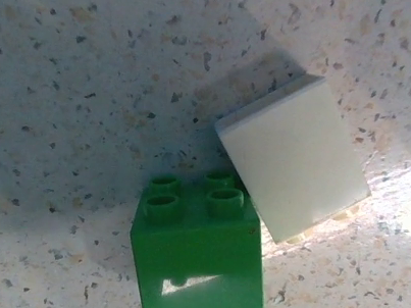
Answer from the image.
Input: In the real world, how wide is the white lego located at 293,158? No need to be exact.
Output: Close to 31 mm.
